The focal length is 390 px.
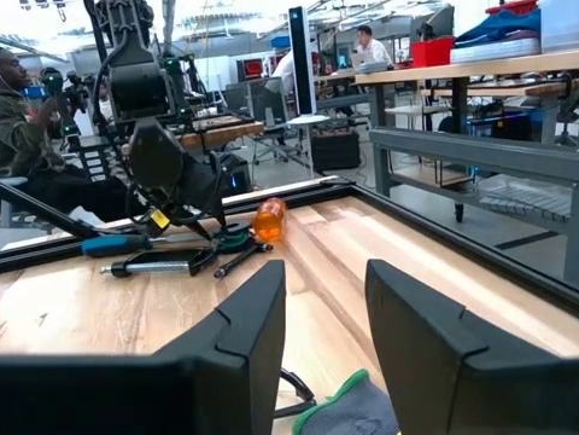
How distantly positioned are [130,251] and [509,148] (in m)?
1.306

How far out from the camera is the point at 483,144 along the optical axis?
148.7cm

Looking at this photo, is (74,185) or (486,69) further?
(74,185)

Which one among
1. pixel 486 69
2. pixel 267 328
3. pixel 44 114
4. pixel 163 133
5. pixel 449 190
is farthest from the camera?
pixel 44 114

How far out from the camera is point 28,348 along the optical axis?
44.2cm

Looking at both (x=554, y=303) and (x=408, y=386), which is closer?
(x=408, y=386)

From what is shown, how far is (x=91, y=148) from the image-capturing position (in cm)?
232.2

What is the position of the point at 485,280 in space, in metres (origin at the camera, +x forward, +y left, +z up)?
(0.448, -0.225, -0.072)

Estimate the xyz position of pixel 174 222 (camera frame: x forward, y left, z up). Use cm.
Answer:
(56.2, 16.6, -0.8)

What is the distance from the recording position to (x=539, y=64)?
44.69 inches

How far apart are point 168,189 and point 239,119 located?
2155 millimetres

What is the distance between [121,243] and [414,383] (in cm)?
65.2

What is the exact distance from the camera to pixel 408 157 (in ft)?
7.594

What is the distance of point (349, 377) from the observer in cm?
33.6

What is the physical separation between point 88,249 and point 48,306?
0.479 feet

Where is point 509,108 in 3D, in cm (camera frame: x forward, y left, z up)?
(337.0, -190.9, 94.8)

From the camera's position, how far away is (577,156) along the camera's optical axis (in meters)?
1.162

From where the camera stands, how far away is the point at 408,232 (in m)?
0.608

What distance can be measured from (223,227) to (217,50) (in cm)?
524.5

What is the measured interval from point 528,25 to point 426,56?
428 millimetres

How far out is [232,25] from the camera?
5178 millimetres

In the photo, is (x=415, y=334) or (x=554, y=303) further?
(x=554, y=303)

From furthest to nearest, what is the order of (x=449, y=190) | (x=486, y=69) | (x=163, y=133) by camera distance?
(x=449, y=190) → (x=486, y=69) → (x=163, y=133)
